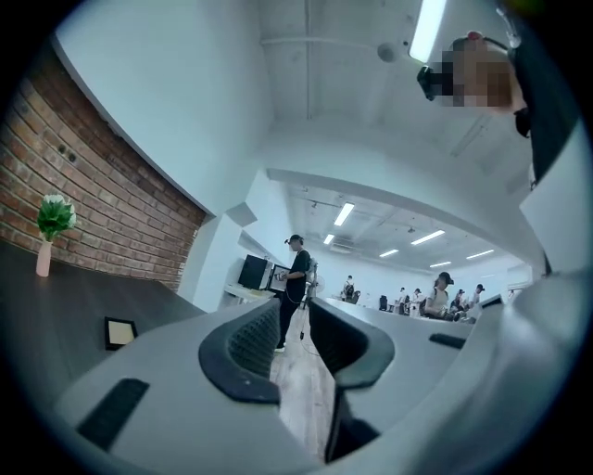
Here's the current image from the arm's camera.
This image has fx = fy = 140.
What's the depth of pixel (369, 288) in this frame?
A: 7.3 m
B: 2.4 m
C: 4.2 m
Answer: C
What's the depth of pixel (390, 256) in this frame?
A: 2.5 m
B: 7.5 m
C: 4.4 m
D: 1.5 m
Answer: C
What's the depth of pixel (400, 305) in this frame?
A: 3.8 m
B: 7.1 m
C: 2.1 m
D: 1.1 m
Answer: A
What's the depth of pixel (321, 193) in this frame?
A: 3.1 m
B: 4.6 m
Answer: A
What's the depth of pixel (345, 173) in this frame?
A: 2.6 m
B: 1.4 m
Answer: B
